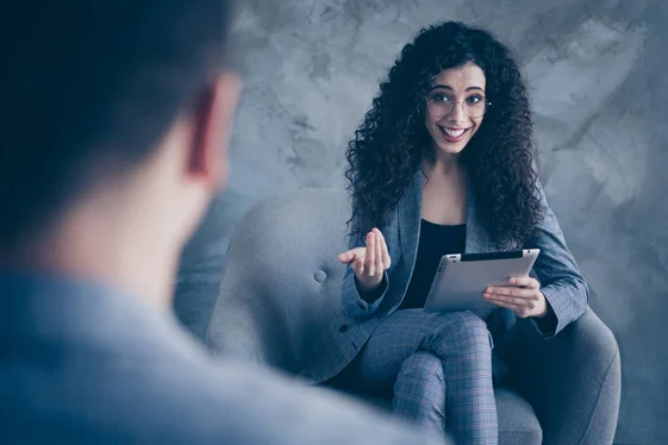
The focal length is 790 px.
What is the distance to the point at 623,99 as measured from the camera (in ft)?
8.42

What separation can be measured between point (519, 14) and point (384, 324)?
50.9 inches

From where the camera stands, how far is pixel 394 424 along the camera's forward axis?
39cm

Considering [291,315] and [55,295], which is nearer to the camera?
[55,295]

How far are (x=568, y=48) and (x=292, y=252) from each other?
119 centimetres

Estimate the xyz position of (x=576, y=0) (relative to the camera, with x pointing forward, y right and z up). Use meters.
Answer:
(2.57, 0.79, 0.73)

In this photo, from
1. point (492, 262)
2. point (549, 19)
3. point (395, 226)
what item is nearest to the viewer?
point (492, 262)

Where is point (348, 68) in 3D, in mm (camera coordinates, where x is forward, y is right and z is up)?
(2672, 48, 522)

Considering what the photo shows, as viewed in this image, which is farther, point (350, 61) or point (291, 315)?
point (350, 61)

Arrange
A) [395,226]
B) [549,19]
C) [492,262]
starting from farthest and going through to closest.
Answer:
[549,19] > [395,226] > [492,262]

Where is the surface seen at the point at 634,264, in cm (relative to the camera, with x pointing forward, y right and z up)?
(260, 99, -14)

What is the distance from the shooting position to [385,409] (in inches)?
69.2

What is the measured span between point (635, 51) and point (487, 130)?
82 centimetres

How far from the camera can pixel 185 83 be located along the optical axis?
396 mm

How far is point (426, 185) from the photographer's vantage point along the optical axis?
2077 mm

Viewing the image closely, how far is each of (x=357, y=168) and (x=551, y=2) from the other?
0.97 m

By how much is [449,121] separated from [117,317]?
168 cm

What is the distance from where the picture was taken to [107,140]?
14.7 inches

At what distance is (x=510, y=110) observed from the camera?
2.05m

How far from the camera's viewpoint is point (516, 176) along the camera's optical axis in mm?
2022

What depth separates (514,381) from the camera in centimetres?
200

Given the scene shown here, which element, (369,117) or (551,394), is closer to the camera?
(551,394)

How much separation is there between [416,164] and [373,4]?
0.81m
